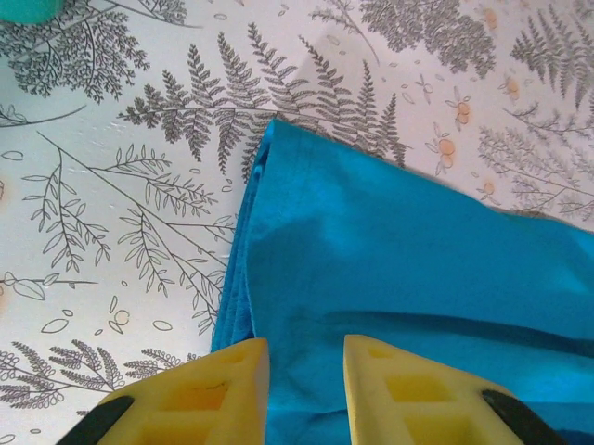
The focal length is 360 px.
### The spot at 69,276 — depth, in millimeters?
About 145 millimeters.

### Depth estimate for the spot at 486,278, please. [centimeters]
About 21.1 centimeters.

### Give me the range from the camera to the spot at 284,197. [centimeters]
About 17.8 centimeters.

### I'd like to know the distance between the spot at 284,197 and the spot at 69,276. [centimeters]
About 9.8 centimeters.

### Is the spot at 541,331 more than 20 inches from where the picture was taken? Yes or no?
No.

